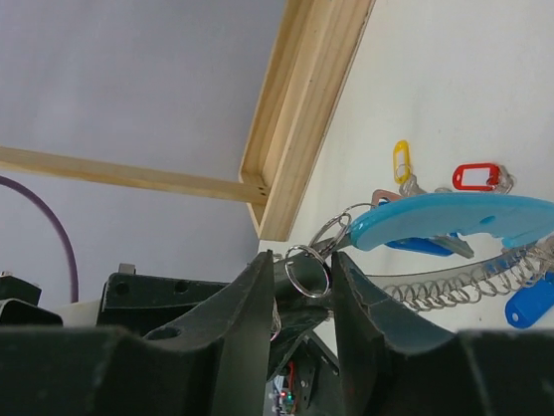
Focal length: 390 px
How far apart are the fingertips and the red tag at (476, 177)? (Unit: cm) -> 21.7 cm
Determine the left-right offset of the light-blue oblong handle from the fingertips. (Unit: cm) -> 9.2 cm right
How much does the wrist need to advance for the fingertips to be even with the light-blue oblong handle? (Unit: cm) -> 1.9 cm
Is the yellow tag at (403, 170) to the gripper's left or to its right? -> Right
Would the yellow tag at (403, 170) remain out ahead of the end effector after it moves 10 cm forward? Reply YES or NO. -> YES
